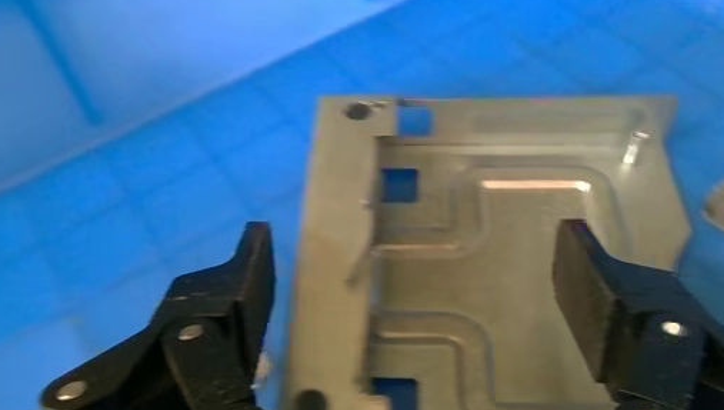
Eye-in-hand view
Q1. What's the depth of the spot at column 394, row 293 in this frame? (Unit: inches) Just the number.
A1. 8.9

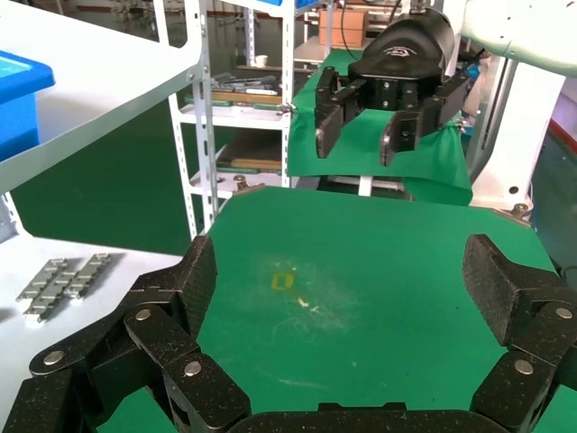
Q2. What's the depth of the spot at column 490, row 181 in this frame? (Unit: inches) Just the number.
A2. 76.9

